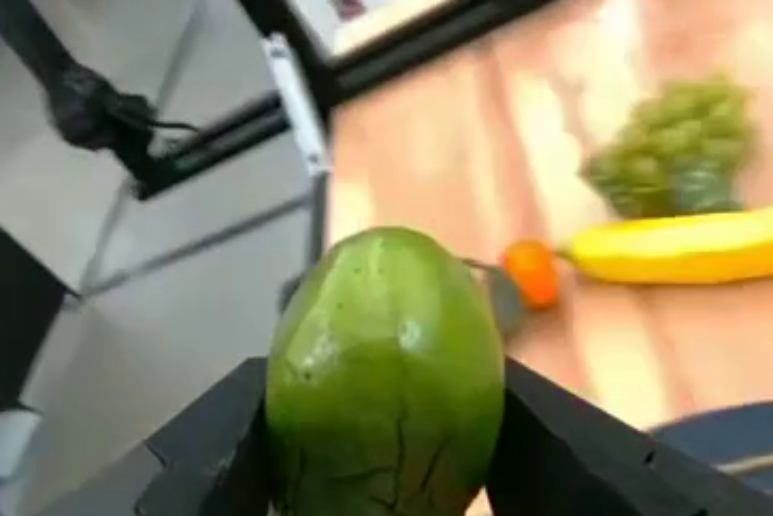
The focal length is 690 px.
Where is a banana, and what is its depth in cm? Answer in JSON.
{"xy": [722, 248], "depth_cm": 36.9}
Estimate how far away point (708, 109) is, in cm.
41.8
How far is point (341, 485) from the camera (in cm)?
8.5
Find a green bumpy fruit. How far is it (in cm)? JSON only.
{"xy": [388, 352], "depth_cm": 7.9}
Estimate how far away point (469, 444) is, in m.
0.09
